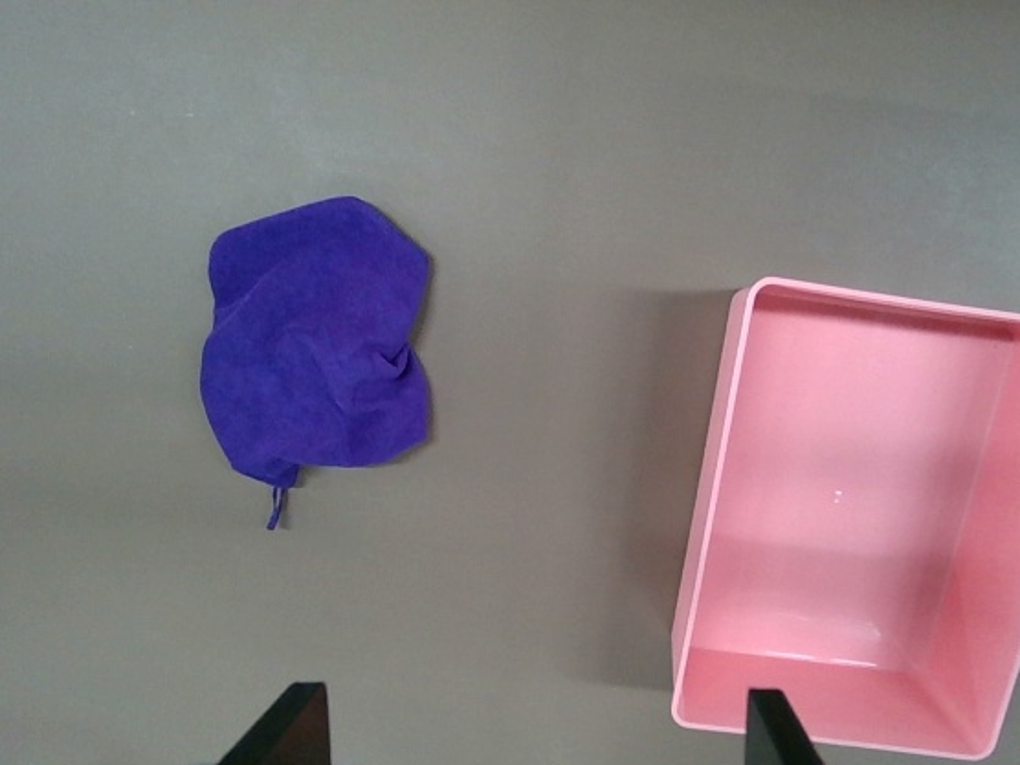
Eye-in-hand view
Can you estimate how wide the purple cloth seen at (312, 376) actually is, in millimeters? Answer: 155 mm
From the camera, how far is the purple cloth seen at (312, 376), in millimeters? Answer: 520 mm
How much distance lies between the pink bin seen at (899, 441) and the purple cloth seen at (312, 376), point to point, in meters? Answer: 0.452 m
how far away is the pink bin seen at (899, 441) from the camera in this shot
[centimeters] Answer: 55.8 cm
